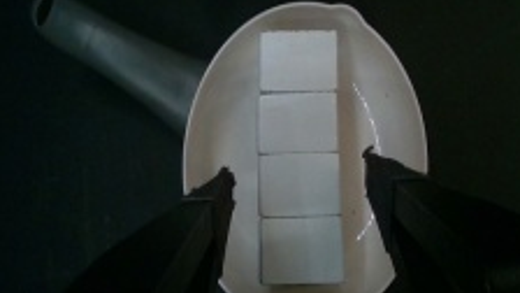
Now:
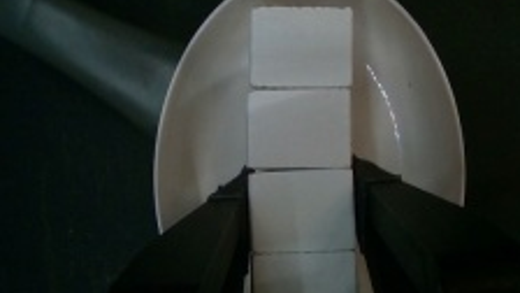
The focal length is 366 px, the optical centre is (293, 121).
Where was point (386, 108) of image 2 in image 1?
[367, 115]
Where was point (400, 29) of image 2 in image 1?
[376, 50]
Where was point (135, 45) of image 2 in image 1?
[170, 63]
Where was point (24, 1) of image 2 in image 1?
[87, 28]
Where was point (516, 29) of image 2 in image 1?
[473, 51]
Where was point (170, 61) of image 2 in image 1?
[197, 76]
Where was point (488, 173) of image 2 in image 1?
[453, 168]
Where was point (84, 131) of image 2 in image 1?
[123, 135]
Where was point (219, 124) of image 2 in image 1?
[234, 126]
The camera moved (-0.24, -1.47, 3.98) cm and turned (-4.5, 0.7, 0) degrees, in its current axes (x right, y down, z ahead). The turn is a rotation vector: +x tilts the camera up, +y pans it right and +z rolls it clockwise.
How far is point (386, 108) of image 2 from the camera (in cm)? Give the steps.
Match in image 1: (367, 115)
Lens distortion: small
Without the rotation = (367, 115) rotated by (4.5, -0.7, 0) degrees = (363, 86)
Parallax in x = 363 − 386 = -23 px
Pixels from centre = 363 − 293 = 70 px
Depth = (focal length × move right − pixels from centre × move ahead) ÷ parallax = (366 × (-0.24) − 70 × 3.98) ÷ (-23) = (-87.84 − 278.6) ÷ (-23) = -366.44 ÷ (-23) = 15.9 cm
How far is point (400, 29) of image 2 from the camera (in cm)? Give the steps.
Match in image 1: (376, 50)
Lens distortion: small, but non-square pixels can throw off triangulation
Depth ≈ 15.0 cm
